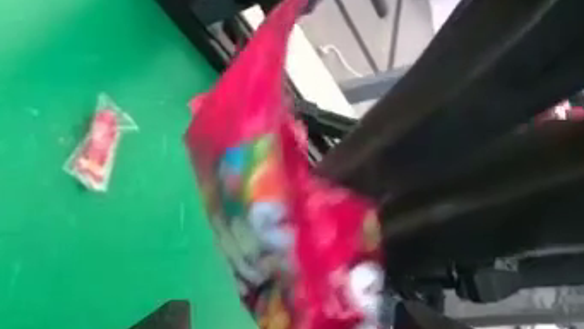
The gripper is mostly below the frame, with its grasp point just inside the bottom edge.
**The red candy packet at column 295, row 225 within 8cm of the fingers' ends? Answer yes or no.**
Yes

